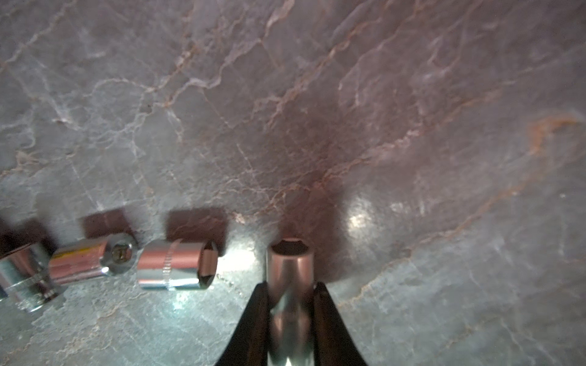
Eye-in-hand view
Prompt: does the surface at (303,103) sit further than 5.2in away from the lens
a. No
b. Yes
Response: a.

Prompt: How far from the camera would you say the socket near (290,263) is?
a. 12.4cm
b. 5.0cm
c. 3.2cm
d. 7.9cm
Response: d.

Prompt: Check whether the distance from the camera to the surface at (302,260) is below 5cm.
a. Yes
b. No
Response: b.

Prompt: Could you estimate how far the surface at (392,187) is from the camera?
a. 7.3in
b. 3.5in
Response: b.

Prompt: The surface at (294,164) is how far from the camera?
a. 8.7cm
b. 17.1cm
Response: a.

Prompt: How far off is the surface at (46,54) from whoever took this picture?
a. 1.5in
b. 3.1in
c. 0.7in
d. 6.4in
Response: b.

